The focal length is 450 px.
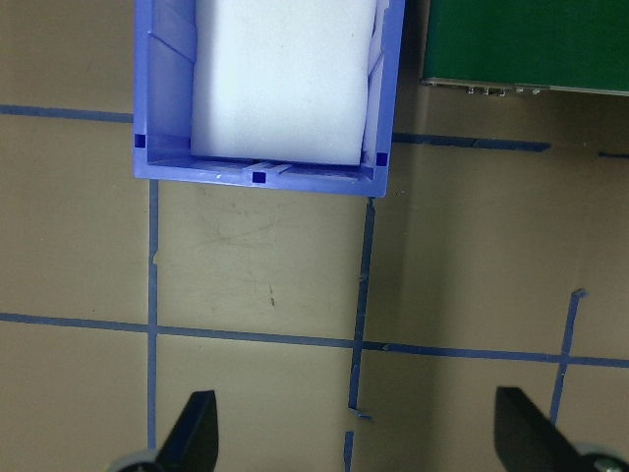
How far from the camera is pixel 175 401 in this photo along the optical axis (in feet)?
1.819

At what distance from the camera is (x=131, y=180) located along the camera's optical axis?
0.501 metres

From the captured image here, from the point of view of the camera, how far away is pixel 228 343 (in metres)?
0.537

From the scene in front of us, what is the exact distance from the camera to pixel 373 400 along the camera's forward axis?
54.7cm

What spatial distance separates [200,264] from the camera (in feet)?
1.700

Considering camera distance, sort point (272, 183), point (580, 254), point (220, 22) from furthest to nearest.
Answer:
point (580, 254)
point (220, 22)
point (272, 183)

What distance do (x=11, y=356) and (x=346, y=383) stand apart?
15.99 inches

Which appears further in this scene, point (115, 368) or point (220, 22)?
point (115, 368)

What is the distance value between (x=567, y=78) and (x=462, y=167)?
0.126m

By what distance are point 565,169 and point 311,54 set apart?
29.4 centimetres

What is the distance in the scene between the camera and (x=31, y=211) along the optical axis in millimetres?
511

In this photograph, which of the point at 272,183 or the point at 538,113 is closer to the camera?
the point at 272,183

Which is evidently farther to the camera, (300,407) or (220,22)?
(300,407)

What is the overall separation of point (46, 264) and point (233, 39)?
330 mm

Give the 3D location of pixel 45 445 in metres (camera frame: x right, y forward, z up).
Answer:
(-0.345, 0.572, -0.265)

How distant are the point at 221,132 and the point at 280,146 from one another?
62mm

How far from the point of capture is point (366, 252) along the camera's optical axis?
51.0 cm

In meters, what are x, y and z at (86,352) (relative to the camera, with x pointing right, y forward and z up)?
(-0.278, 0.545, -0.139)

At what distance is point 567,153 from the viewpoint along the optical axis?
482 millimetres

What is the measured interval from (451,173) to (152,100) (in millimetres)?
306

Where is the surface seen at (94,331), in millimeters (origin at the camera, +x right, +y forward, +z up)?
(-265, 539, -113)

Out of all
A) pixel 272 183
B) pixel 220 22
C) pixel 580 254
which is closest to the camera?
pixel 272 183

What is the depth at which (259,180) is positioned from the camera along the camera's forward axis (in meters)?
0.356
